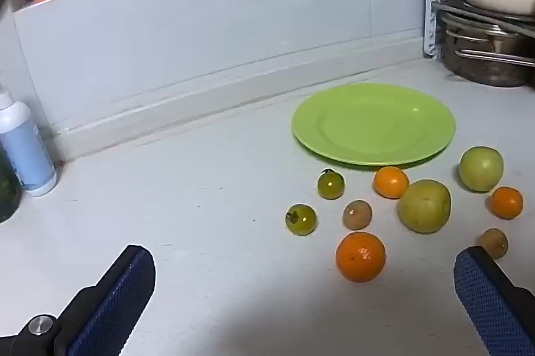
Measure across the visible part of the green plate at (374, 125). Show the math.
Physical size ≈ 21.7 cm
Edges: (291, 125), (455, 125)
Apparent size = 455 - 291 = 164 px
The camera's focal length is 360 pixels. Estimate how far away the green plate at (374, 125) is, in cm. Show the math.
Depth = focal length * physical size / apparent size = 360 * 21.7 / 164 = 47.6 cm
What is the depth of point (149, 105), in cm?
51.5
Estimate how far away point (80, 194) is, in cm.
41.2
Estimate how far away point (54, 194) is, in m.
0.413
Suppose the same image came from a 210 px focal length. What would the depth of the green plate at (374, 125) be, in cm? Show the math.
Depth = focal length * physical size / apparent size = 210 * 21.7 / 164 = 27.8 cm
